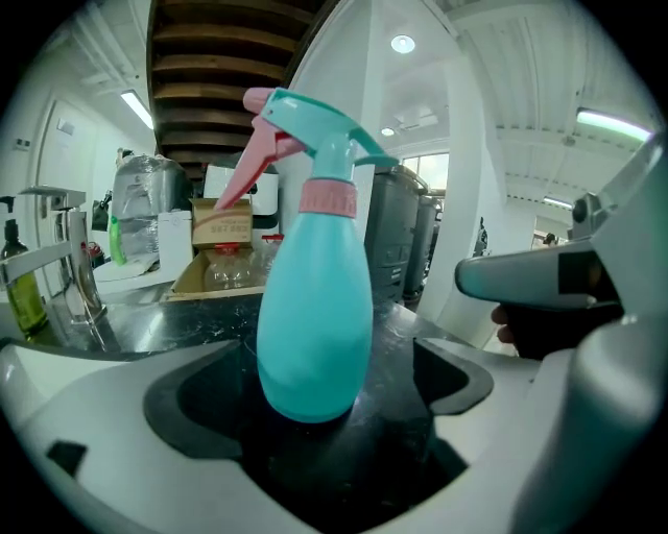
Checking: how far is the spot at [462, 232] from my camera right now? 34.1 in
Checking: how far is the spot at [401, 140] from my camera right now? 207.6 in
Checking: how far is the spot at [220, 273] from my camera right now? 23.8 in
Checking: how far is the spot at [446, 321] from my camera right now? 12.6 in
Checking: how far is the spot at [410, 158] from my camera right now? 222.4 in
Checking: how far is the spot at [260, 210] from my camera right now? 37.7 in
